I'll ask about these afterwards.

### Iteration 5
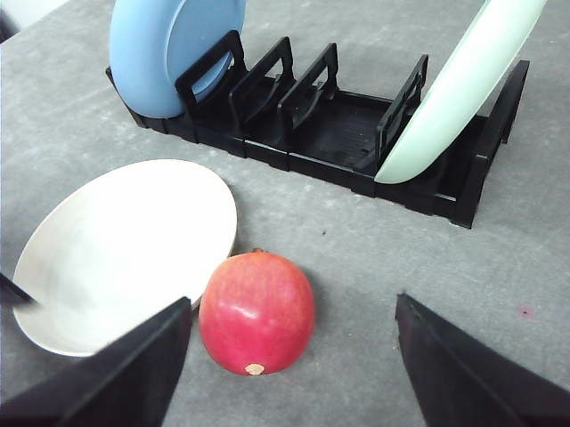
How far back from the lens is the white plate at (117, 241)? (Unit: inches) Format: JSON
{"value_in": 15.4}
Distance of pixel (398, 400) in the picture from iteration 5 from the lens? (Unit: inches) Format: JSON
{"value_in": 10.2}

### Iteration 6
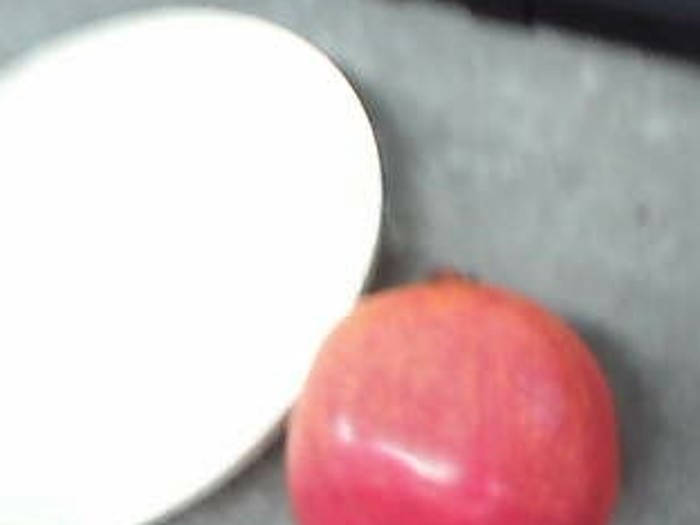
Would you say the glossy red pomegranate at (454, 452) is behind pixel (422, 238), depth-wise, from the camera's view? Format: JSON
{"value": false}
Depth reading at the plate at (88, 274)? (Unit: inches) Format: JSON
{"value_in": 14.1}
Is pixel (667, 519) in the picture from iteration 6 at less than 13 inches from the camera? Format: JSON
{"value": true}
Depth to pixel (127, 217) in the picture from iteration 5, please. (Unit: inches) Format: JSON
{"value_in": 16.1}
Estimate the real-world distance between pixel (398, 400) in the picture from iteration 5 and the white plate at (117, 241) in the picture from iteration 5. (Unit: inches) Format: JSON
{"value_in": 11.3}
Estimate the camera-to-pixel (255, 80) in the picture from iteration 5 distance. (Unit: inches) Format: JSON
{"value_in": 15.5}
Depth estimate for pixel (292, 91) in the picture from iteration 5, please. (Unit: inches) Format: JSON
{"value_in": 13.9}
